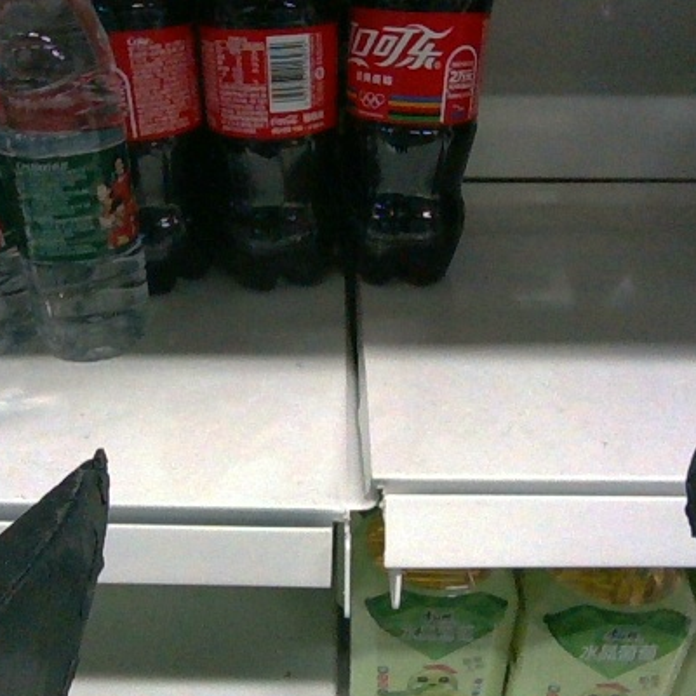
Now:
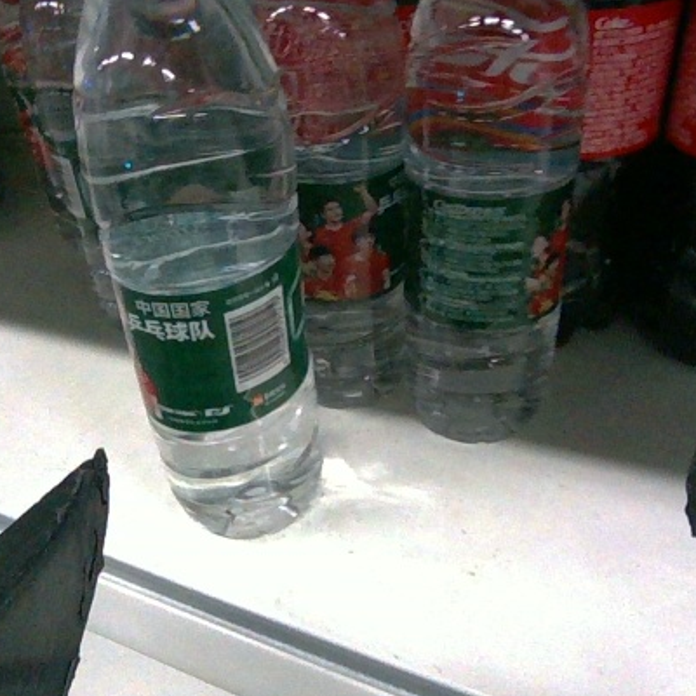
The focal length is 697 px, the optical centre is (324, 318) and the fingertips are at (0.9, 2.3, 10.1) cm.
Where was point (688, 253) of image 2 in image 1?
[240, 205]
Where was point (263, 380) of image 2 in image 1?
out of view
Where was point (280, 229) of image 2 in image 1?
out of view
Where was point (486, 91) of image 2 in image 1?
[37, 82]
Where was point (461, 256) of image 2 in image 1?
[45, 204]
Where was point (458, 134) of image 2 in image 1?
[24, 113]
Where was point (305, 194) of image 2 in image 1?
out of view
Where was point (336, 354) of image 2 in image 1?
out of view
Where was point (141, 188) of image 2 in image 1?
out of view
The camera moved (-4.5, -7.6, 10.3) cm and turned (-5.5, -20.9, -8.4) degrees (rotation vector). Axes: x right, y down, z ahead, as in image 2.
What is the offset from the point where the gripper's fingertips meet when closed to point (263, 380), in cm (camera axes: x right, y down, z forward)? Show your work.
Match in image 1: out of view, so can't triangulate
Estimated depth ~ 22.2 cm
Right of the camera = (x - centre x) * depth / focal length = (263 - 324) * 22.2 / 697 = -1.9 cm
Down from the camera = (y - centre y) * depth / focal length = (380 - 318) * 22.2 / 697 = 2.0 cm
From the fingertips = (right, down, depth) - fingertips = (-1.9, 2.0, 22.2) - (0.9, 2.3, 10.1) = (-2.8, -0.3, 12.1) cm
Between the fingers? no
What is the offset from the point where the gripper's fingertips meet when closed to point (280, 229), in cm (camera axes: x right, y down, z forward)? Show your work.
Match in image 1: out of view, so can't triangulate
Estimated depth ~ 20.6 cm
Right of the camera = (x - centre x) * depth / focal length = (280 - 324) * 20.6 / 697 = -1.3 cm
Down from the camera = (y - centre y) * depth / focal length = (229 - 318) * 20.6 / 697 = -2.6 cm
From the fingertips = (right, down, depth) - fingertips = (-1.3, -2.6, 20.6) - (0.9, 2.3, 10.1) = (-2.2, -4.9, 10.5) cm
Between the fingers? no
